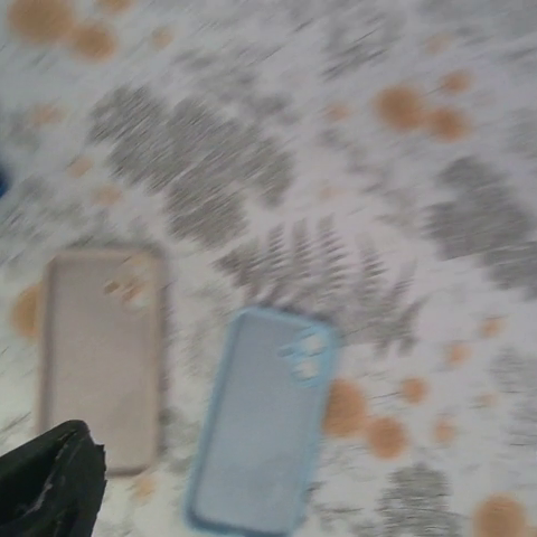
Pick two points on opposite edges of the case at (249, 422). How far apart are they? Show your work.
Physical span: about 8.1 cm
Edge pixels: (207, 412), (320, 439)
Span in the image = sqrt((320 - 207)^2 + (439 - 412)^2) = 116 px
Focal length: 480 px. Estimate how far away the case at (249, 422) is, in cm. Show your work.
Depth = focal length * physical span / span in the image = 480 * 8.1 / 116 = 33.5 cm
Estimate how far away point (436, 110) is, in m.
0.391
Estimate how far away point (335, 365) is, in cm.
34.8
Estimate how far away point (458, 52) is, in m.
0.402
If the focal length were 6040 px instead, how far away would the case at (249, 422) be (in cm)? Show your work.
Depth = focal length * physical span / span in the image = 6040 * 8.1 / 116 = 421.8 cm
